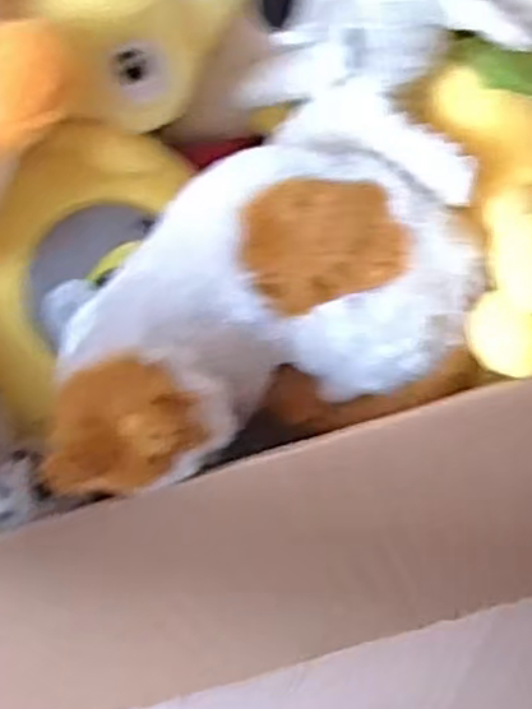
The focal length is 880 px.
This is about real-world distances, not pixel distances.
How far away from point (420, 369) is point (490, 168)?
105mm

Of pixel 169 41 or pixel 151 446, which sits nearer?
pixel 151 446

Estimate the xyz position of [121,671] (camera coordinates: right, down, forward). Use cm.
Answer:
(-8.5, 19.2, 54.8)

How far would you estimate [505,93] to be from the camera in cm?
42.1

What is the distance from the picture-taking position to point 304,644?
0.532 meters

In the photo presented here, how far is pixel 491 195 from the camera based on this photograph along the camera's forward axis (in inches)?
16.38

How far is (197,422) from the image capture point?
39.9cm

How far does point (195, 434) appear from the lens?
398 mm

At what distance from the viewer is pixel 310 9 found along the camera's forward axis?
15.67 inches

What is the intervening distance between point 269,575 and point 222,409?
119 millimetres

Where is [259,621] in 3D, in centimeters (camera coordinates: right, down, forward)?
(-0.2, 15.5, 51.3)

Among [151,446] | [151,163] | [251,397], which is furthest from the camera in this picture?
[151,163]

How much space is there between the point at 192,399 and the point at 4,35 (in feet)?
0.610

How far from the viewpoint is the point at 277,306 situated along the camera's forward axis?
0.415 m

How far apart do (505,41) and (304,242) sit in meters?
0.130

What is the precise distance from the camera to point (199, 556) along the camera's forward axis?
47.1cm

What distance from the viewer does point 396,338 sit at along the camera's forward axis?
421 millimetres

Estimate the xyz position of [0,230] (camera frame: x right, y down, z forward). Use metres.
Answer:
(-0.134, -0.064, 0.474)

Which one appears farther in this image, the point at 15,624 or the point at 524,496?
the point at 15,624

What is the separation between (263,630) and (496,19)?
0.355 meters

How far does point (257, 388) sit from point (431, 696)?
12.66 inches

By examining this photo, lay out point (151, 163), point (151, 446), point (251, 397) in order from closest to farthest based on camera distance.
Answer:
point (151, 446)
point (251, 397)
point (151, 163)
